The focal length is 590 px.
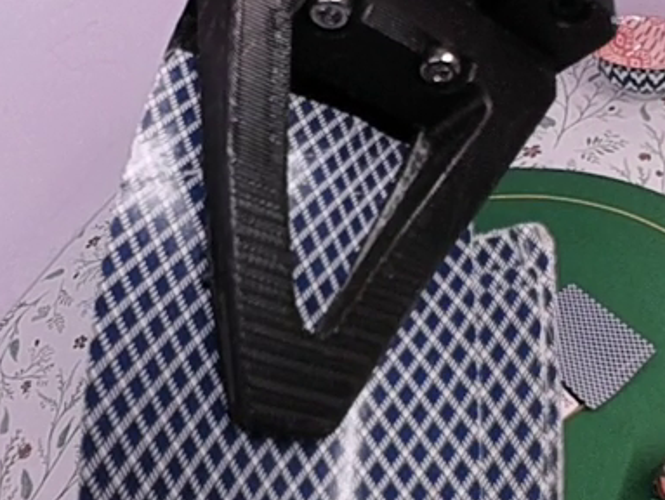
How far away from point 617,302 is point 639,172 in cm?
14.5

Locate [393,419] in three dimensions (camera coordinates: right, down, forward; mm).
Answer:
(9, 24, 82)

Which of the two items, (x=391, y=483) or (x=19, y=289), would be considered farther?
(x=19, y=289)

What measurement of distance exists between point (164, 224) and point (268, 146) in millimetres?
18

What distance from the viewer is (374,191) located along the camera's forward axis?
0.313 feet

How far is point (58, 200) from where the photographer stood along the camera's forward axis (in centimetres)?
62.2

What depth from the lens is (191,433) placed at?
73 millimetres

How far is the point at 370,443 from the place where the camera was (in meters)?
0.080

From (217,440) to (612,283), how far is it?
38.0 cm

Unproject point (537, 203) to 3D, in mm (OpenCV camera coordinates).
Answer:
(167, -38, 463)

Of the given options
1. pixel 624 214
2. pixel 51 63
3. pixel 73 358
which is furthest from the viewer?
pixel 51 63

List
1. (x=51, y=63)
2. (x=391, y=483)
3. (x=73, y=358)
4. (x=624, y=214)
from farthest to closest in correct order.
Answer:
(x=51, y=63) > (x=73, y=358) > (x=624, y=214) > (x=391, y=483)

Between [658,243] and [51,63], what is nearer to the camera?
[658,243]

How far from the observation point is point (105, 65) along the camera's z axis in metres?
0.628

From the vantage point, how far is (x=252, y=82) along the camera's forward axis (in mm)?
81

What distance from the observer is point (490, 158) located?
0.096m

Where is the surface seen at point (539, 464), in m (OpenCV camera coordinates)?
(0.030, 0.032, 0.079)

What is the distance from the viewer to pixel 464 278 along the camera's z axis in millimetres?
93

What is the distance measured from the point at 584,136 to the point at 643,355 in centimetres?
24.3

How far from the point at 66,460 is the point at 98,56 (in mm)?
436

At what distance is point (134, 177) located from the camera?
0.082 metres

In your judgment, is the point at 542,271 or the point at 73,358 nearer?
the point at 542,271
